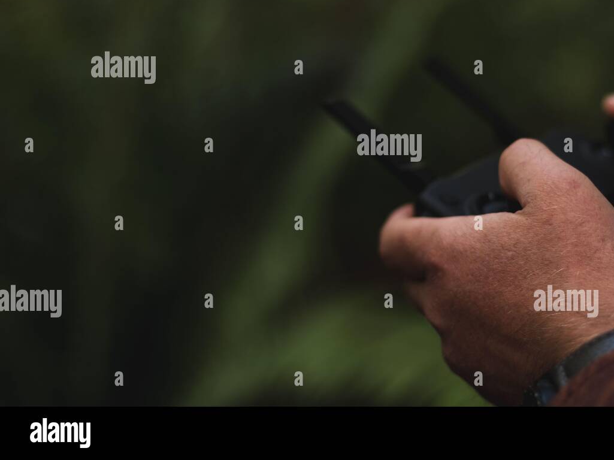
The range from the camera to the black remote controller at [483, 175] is 47.9 cm.
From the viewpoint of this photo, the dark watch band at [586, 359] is 37.6 cm away.
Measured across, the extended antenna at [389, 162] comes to 1.4 cm.
